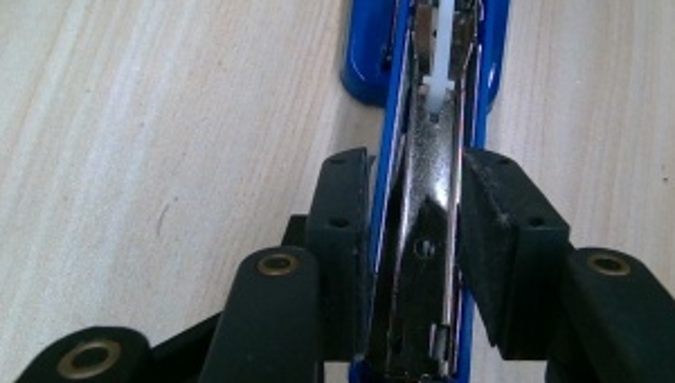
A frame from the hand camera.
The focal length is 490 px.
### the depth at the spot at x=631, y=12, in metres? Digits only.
0.172

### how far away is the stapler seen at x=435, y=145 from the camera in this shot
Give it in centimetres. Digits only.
10.1

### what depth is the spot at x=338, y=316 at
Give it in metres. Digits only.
0.081

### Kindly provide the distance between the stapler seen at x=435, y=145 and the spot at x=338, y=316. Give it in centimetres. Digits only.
4.2

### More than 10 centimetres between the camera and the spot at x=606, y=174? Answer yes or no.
Yes.

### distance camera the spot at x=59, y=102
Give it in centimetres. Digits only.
14.7

